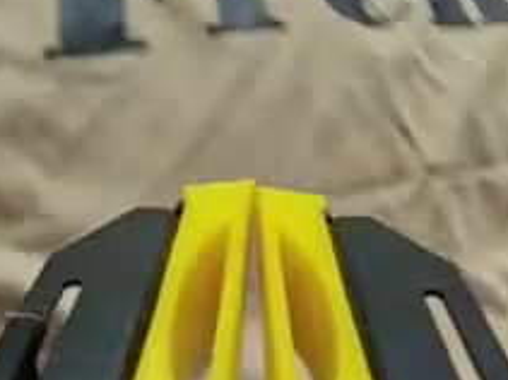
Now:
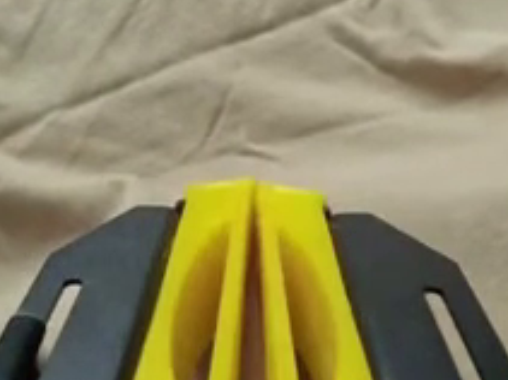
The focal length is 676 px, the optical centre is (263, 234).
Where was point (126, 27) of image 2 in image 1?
[193, 163]
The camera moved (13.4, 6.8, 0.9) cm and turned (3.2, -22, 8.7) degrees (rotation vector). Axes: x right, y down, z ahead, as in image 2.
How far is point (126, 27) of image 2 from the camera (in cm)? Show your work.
Same point in image 1: (193, 163)
Lens distortion: too large to triangulate
Depth by eye: about 27.1 cm
